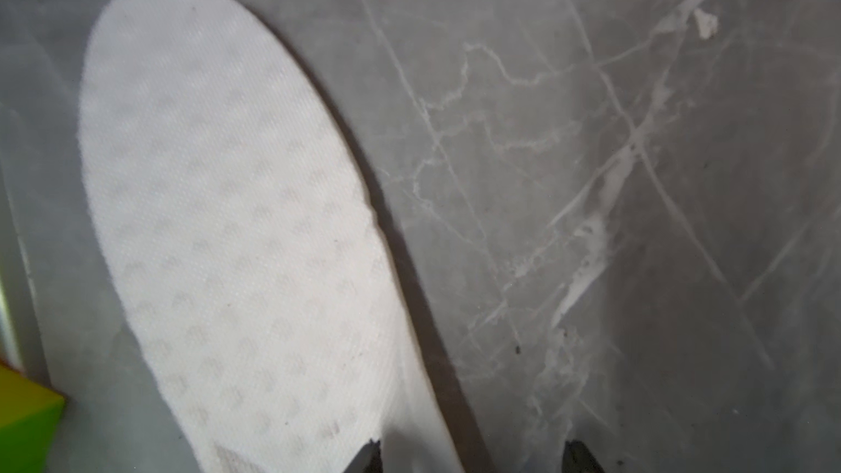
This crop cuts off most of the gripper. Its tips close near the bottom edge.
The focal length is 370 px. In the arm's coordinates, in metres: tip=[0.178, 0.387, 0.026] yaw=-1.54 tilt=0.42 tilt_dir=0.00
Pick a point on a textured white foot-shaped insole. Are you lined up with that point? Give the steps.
Textured white foot-shaped insole: pixel (240, 239)
Where the gripper would land: (475, 439)
Offset right in the picture ≈ -0.063 m
Offset up in the picture ≈ 0.054 m
Picture right, in the arm's axes = (cos(yaw), sin(yaw)) = (cos(-1.54), sin(-1.54)) = (0.031, -1.000)
Picture up, in the arm's axes = (-sin(yaw), cos(yaw)) = (1.000, 0.031)
Move = offset right × picture right + offset up × picture up = -0.063 × (0.031, -1.000) + 0.054 × (1.000, 0.031) = (0.052, 0.065) m
Goal = tip + move = (0.178, 0.387) + (0.052, 0.065) = (0.230, 0.452) m
Length of the move = √(0.052² + 0.065²) = 0.083 m
Lined up (within 0.02 m)? 0.083 ≥ 0.02, so no
